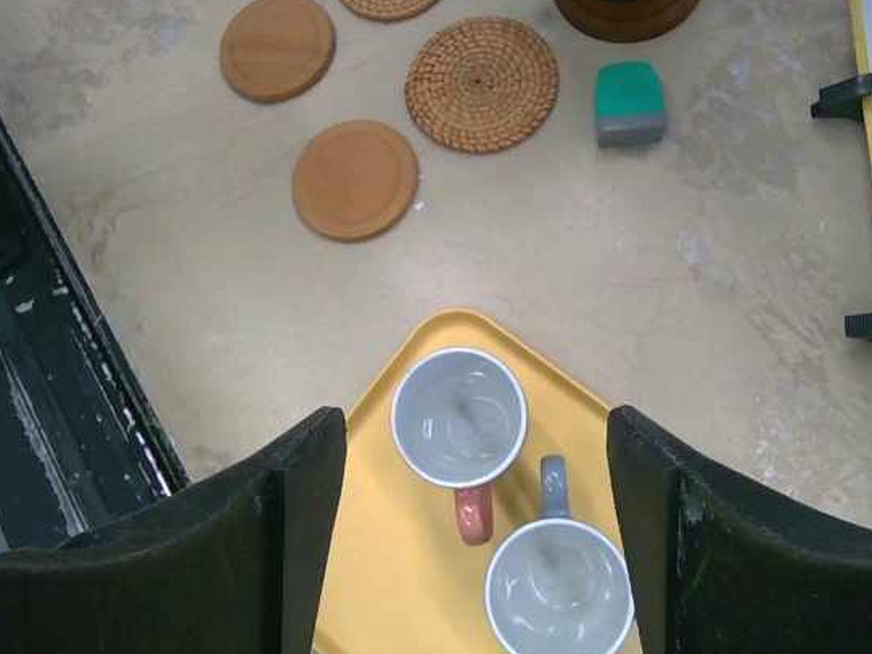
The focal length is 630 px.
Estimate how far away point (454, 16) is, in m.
0.465
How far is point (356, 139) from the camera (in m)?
0.447
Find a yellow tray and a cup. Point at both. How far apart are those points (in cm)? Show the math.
Yellow tray: at (403, 627), depth ≈ 37.9 cm
Cup: at (557, 583), depth ≈ 36.4 cm
Offset in the image plane ≈ 9.6 cm
Depth offset = 37.9 − 36.4 = 1.5 cm
Distance = √(offset in the image plane² + depth offset²) = √(9.6² + 1.5²) = 9.7 cm
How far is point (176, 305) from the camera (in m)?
0.446
